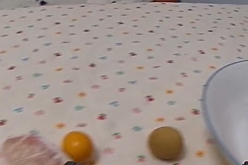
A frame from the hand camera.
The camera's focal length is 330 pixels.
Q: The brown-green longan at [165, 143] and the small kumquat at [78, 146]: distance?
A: approximately 6.5 cm
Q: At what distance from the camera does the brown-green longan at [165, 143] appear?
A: approximately 24.5 cm
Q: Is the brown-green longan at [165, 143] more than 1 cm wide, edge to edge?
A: yes
